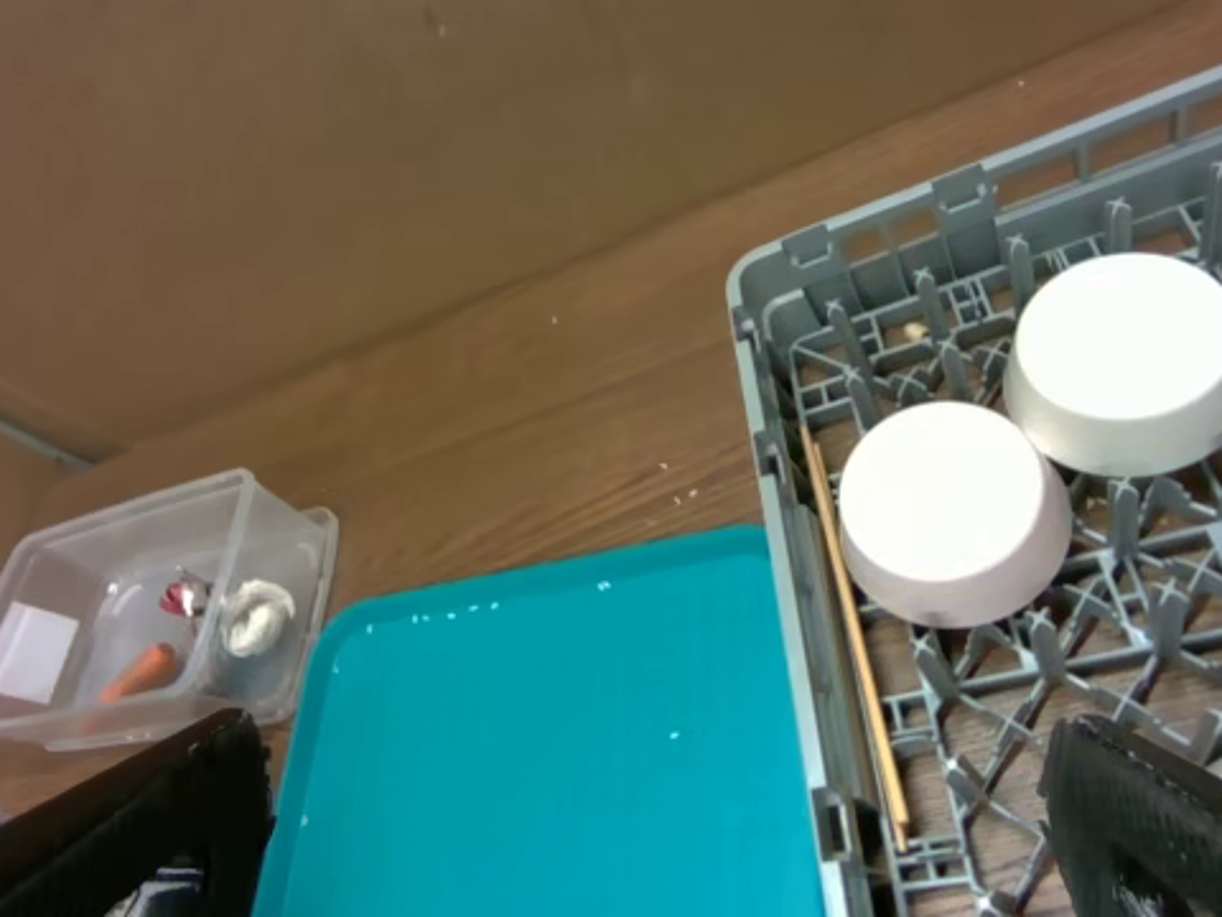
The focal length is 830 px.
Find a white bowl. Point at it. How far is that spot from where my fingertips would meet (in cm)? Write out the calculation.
Where the fingertips would meet: pixel (655, 759), depth ≈ 9.5 cm
White bowl: pixel (1131, 378), depth ≈ 39.0 cm
Ahead = object depth - fingertip depth = 39.0 - 9.5 = 29.5 cm
Right of the fingertips ≈ 22.5 cm
Down from the fingertips ≈ -7.1 cm
Distance = sqrt(ahead^2 + right^2 + down^2) = sqrt(29.5^2 + 22.5^2 + (-7.1)^2) = 37.8 cm
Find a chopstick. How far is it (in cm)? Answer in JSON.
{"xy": [808, 444], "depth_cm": 53.4}
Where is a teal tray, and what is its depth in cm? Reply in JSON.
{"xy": [543, 765], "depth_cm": 53.2}
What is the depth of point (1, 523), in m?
0.966
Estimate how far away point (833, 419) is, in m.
0.556
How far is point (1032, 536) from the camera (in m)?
0.382
